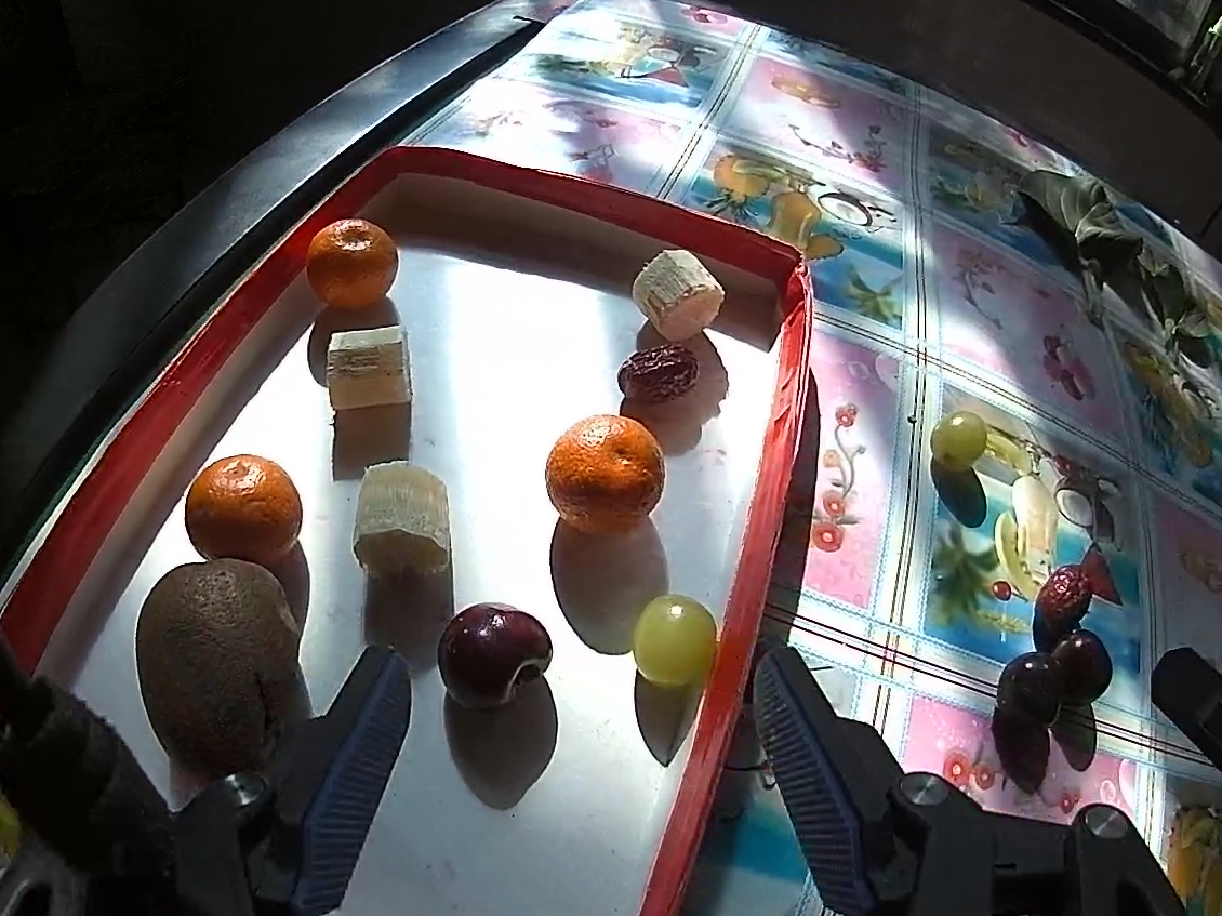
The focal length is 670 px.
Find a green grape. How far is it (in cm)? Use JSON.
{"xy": [676, 633], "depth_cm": 17.6}
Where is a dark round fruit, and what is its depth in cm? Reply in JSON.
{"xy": [1085, 662], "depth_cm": 18.0}
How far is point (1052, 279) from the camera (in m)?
0.339
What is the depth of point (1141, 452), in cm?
26.8
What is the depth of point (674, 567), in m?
0.208
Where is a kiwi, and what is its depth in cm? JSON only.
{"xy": [213, 642], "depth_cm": 13.9}
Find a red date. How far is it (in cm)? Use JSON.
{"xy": [658, 374], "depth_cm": 22.9}
